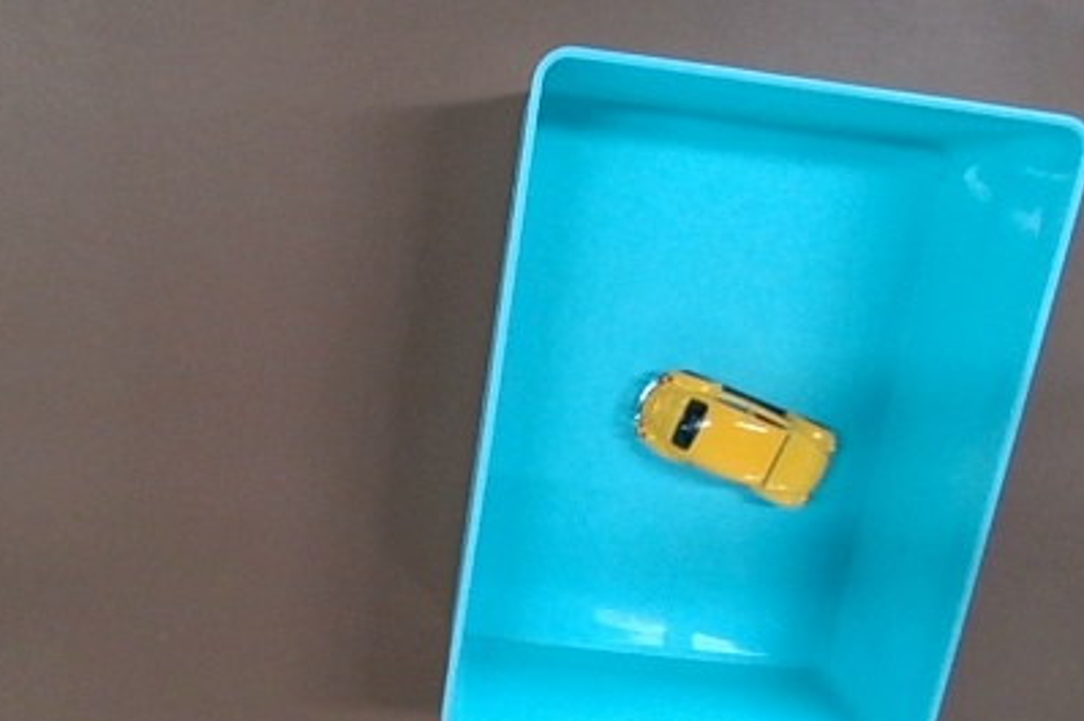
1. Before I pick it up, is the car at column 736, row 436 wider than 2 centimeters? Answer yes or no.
yes
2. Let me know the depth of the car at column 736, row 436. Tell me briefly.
Roughly 53.7 centimeters from the viewpoint.
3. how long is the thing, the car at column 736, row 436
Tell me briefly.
Best guess, 10.4 centimeters.
